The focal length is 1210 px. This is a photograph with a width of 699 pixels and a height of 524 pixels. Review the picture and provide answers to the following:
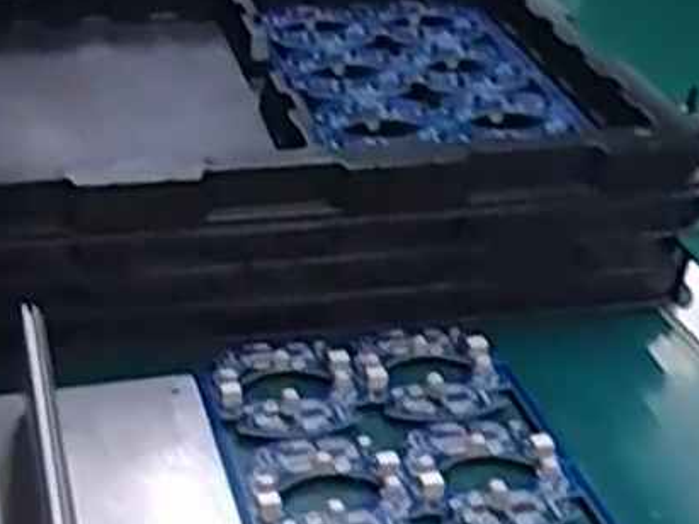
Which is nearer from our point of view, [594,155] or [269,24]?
[594,155]

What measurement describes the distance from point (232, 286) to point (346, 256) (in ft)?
0.175

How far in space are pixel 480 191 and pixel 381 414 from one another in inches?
4.31

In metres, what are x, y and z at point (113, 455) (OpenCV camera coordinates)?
(-0.097, 0.080, 0.489)

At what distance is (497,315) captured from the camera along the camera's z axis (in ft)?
1.967

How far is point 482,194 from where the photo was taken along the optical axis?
554 millimetres

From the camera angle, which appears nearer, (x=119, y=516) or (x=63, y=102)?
(x=119, y=516)

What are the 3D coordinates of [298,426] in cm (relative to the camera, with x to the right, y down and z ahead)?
(-2.2, 6.9, 51.1)

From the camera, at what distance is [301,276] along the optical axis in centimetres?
55.5

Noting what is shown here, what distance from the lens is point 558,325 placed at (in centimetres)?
61.1

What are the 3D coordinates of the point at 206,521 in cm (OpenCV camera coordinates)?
(-5.4, 9.9, 45.6)

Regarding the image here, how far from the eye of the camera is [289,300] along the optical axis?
1.841ft

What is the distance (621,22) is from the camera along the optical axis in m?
1.635

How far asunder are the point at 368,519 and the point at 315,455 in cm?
4.0

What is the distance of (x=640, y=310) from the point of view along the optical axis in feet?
2.040

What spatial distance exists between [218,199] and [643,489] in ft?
0.697

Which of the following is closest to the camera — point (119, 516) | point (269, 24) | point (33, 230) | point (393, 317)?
point (119, 516)

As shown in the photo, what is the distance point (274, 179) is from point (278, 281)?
0.049 metres

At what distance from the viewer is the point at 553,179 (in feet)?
1.847

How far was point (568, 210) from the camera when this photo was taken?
0.574 metres

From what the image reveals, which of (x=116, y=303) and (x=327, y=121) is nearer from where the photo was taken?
(x=116, y=303)

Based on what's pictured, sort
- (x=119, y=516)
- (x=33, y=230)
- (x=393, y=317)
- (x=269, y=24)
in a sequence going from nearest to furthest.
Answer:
(x=119, y=516) → (x=33, y=230) → (x=393, y=317) → (x=269, y=24)

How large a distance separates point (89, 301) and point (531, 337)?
218mm
